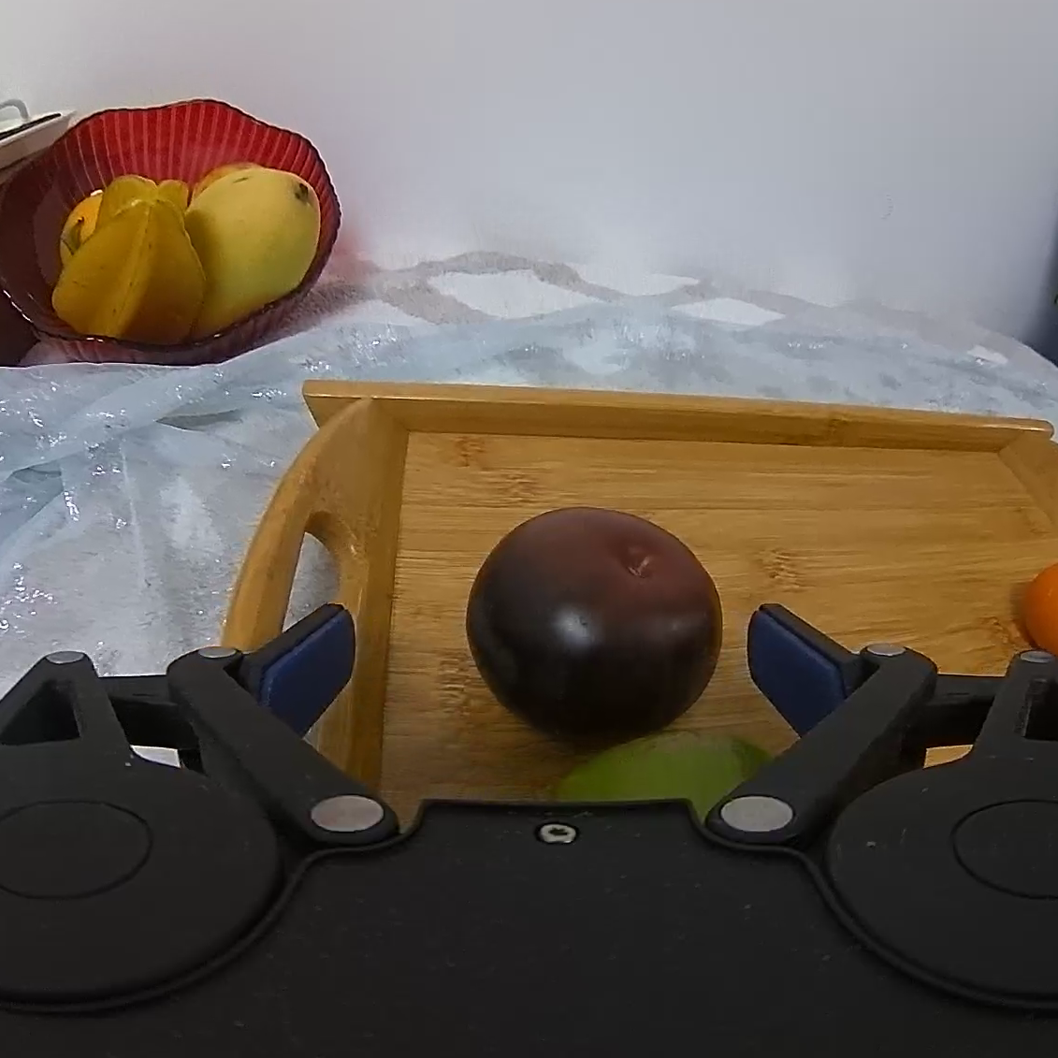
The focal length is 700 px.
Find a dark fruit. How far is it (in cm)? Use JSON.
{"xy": [593, 615], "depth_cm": 15.4}
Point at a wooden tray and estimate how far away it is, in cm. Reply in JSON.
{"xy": [889, 526], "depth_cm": 26.2}
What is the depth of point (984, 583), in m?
0.237
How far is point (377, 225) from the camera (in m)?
0.522
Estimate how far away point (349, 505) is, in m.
0.214
